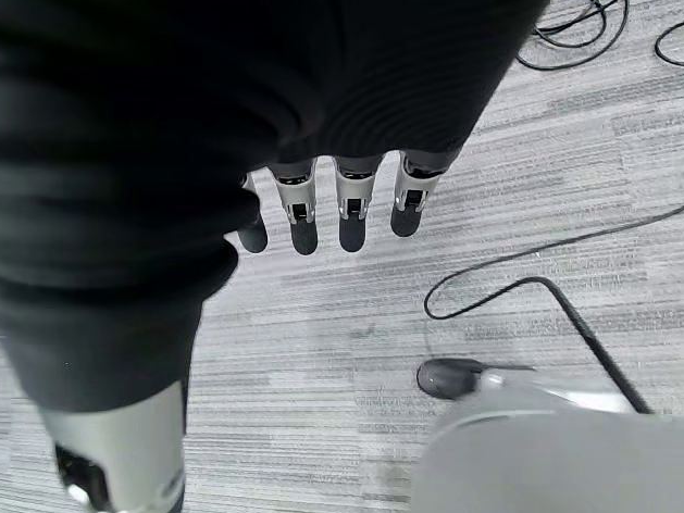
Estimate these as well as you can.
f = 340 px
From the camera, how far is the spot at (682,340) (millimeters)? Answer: 532 millimeters.
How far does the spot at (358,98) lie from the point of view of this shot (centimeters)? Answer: 8 centimeters.
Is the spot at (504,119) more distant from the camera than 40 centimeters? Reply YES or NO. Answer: YES.
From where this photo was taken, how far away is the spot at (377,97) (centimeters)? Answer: 8 centimeters.
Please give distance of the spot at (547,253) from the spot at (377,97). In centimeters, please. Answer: 62 centimeters.
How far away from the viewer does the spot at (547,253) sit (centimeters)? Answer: 60 centimeters.
